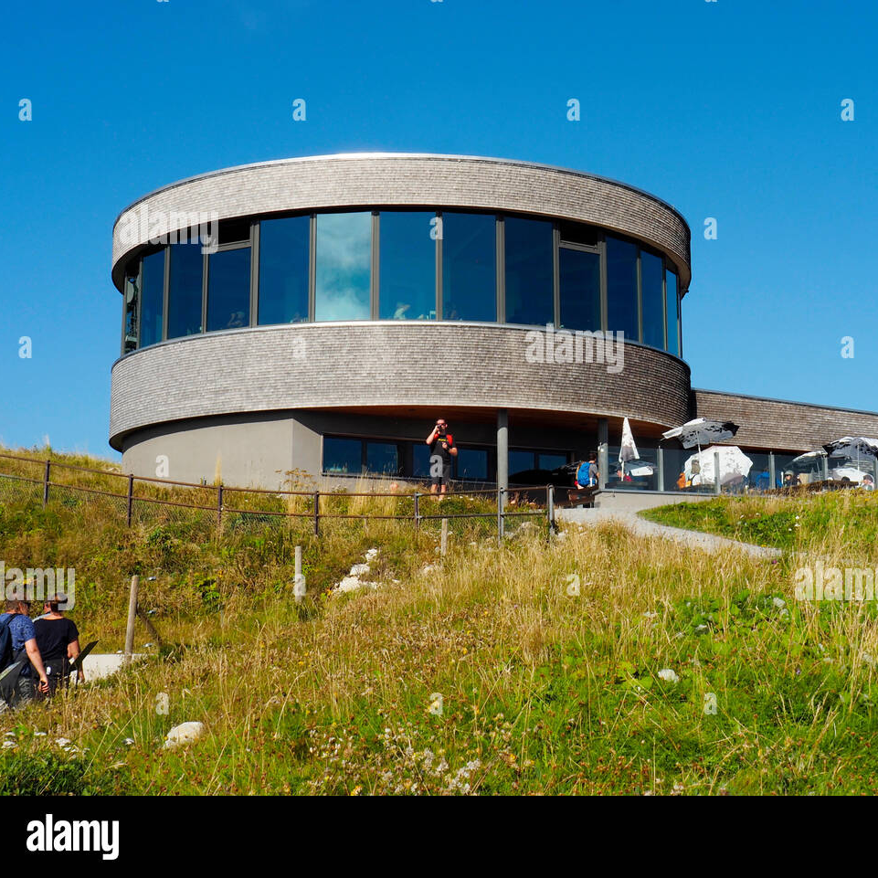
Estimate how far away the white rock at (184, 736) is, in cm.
807.8
